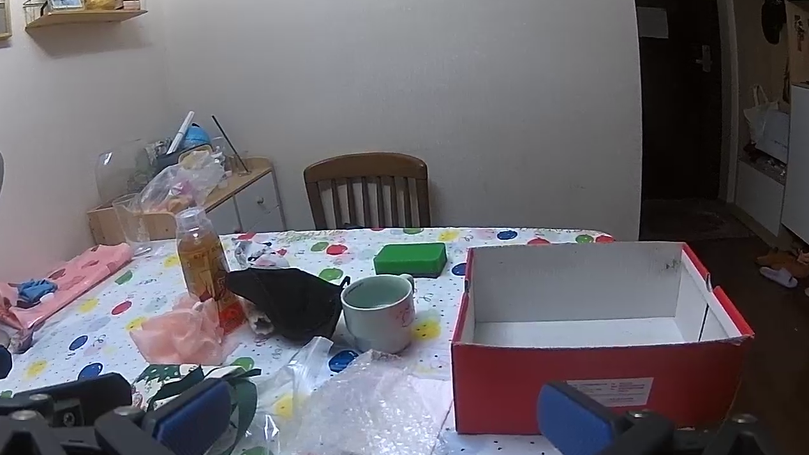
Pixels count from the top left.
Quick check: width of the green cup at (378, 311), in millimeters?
81 mm
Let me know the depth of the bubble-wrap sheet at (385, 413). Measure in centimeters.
46.0 cm
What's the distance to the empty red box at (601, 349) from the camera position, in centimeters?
34.0 cm
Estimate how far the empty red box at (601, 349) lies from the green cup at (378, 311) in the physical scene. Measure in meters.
0.249 m
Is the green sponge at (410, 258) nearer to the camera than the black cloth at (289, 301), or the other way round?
the black cloth
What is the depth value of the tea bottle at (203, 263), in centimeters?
60.2 cm
